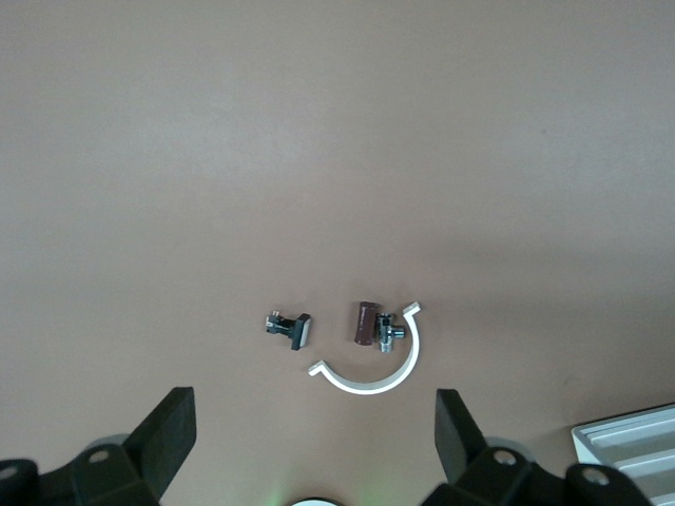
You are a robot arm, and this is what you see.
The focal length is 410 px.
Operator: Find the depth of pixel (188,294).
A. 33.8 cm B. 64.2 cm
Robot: B.
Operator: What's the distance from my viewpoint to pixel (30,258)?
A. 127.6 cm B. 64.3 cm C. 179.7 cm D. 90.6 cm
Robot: B.
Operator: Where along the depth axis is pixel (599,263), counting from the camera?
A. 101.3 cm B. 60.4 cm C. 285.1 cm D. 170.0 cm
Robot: B.
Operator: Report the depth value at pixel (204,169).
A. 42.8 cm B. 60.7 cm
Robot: B.
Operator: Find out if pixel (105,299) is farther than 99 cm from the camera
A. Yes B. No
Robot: B.
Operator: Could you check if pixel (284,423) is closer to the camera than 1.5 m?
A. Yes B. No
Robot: A.
